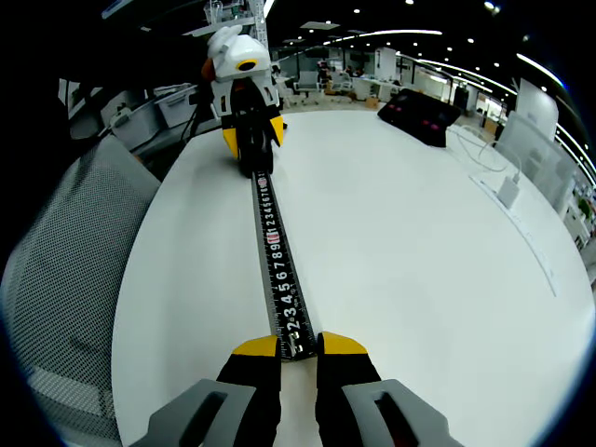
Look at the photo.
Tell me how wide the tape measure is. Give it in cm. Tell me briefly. About 2.6cm, judging by the image.
